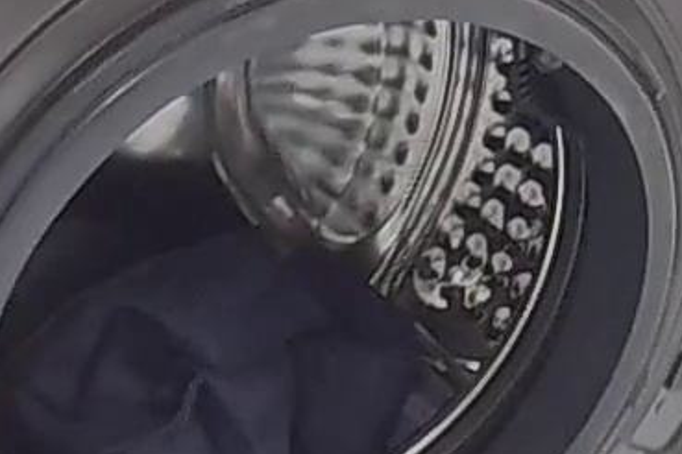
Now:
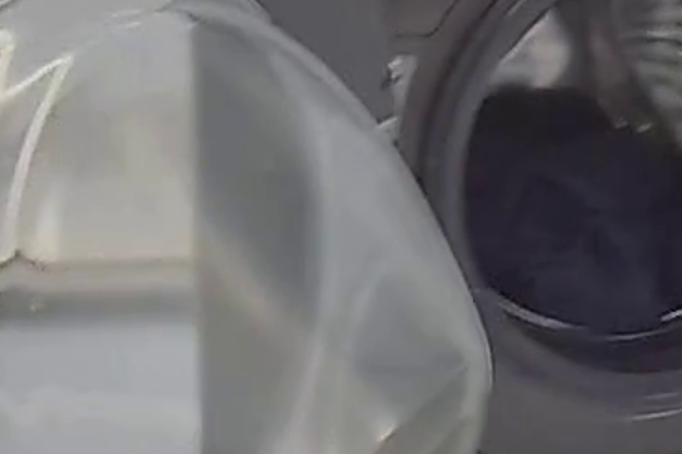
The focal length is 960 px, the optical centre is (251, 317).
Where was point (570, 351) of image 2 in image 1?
out of view
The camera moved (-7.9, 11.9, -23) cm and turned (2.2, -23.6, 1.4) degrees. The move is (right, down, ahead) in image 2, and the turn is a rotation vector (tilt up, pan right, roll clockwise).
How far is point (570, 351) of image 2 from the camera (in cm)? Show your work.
In image 1: out of view, so can't triangulate
Depth ≈ 62.6 cm
